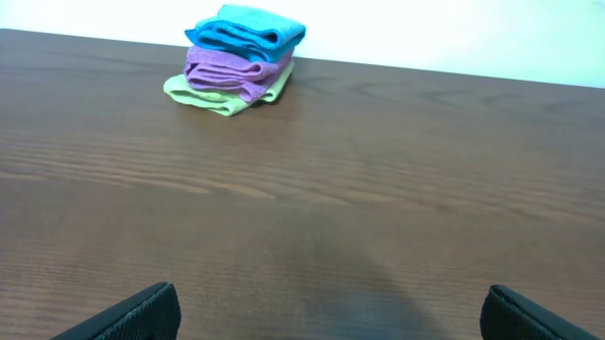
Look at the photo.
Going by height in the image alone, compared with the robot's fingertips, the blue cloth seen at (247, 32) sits higher.
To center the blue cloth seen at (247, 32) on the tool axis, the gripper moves 10 cm to the left and 6 cm up.
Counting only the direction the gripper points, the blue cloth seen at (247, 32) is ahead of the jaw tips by 37 cm.
